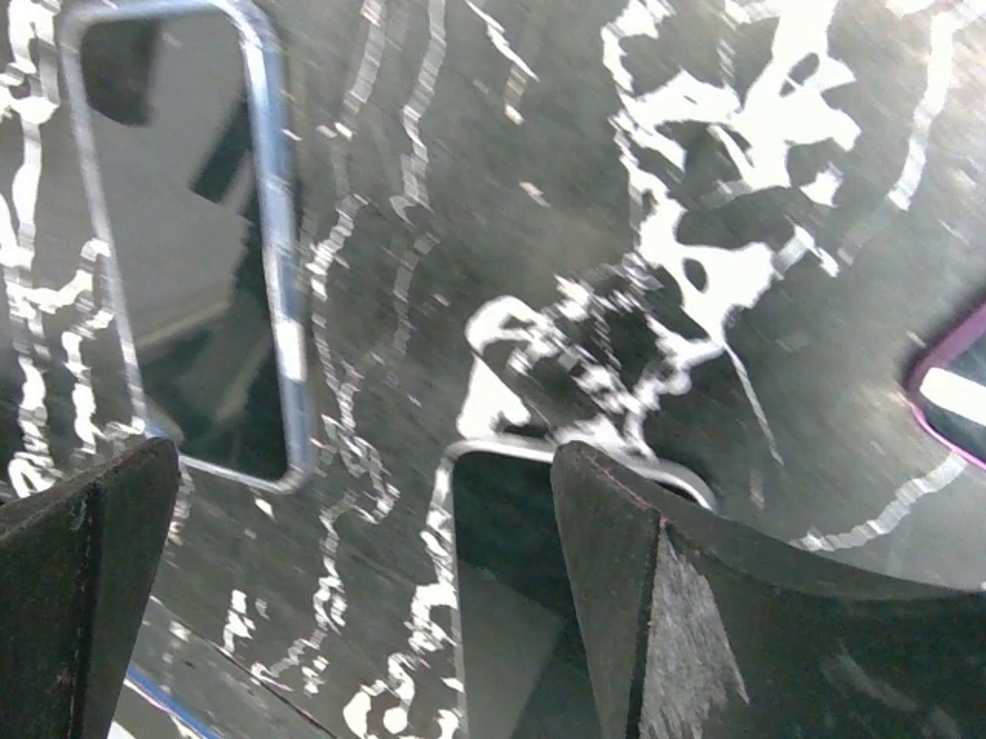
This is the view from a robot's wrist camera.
Question: How far across, left or right, is the purple-rimmed phone from the jaws, in inches? Use a full sentence.
Answer: Laterally, the purple-rimmed phone lies away from the gripper tips by 4.7 inches to the right.

